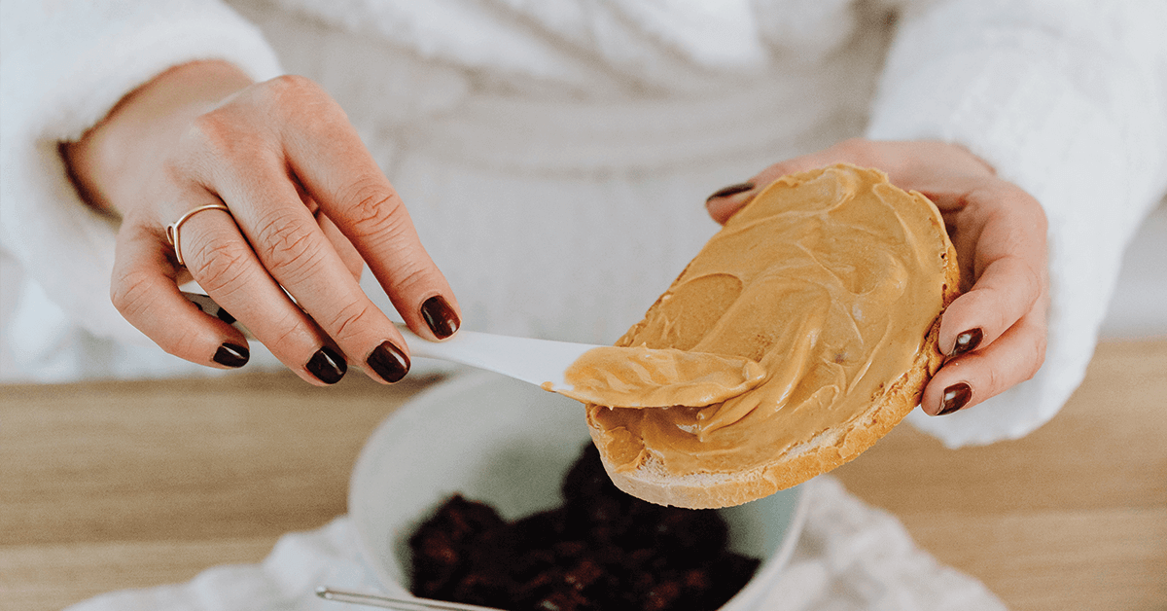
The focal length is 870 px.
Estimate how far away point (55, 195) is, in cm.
37.6
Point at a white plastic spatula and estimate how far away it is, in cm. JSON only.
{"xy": [553, 364], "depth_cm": 28.5}
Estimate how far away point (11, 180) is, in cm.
36.7
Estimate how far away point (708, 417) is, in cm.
27.0
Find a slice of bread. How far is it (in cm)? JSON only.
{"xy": [804, 326], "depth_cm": 27.4}
